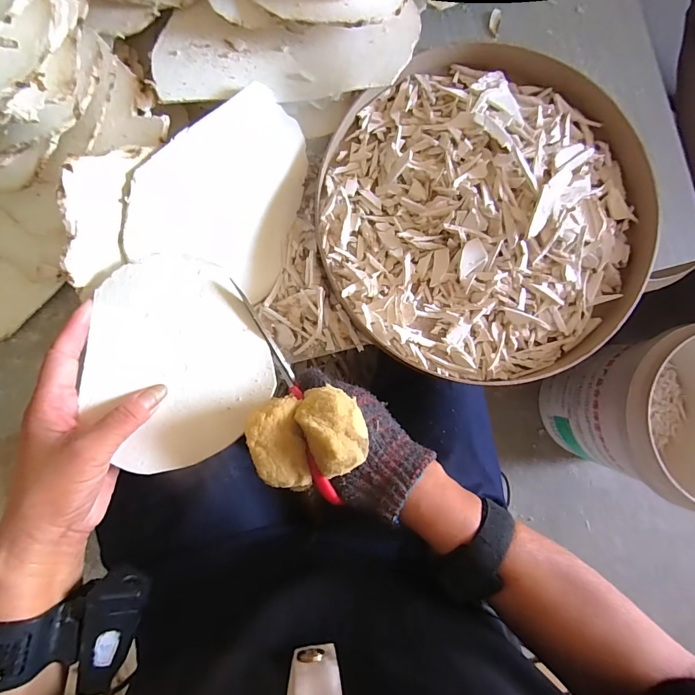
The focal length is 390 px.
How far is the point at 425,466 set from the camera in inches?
11.18

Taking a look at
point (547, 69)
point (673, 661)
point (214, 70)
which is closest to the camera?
point (673, 661)

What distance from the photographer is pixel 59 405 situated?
25.6cm

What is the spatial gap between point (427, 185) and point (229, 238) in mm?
187

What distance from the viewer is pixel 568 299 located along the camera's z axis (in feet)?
1.199

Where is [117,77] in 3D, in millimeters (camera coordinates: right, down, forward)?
(-186, -219, 316)

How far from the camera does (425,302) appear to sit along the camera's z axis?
0.376 metres

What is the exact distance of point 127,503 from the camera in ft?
1.309

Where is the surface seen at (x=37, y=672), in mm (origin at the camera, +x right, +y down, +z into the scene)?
(-184, 193, 232)

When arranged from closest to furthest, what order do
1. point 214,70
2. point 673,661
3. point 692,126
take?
point 673,661 → point 214,70 → point 692,126

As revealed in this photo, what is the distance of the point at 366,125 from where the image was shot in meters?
0.371

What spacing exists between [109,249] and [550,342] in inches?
15.48

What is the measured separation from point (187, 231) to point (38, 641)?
293 mm

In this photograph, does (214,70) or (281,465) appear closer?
(281,465)

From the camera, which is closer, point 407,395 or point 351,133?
point 351,133

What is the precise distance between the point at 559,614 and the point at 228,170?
405mm

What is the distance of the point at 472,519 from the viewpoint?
27.0 centimetres

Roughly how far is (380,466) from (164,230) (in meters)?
0.254

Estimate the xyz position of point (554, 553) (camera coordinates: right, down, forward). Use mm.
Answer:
(142, 141, 267)

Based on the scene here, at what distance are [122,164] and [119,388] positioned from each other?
0.168 m

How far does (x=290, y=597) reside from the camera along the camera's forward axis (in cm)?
27.7

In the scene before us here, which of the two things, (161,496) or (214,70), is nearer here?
(214,70)

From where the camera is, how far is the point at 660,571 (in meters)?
0.886
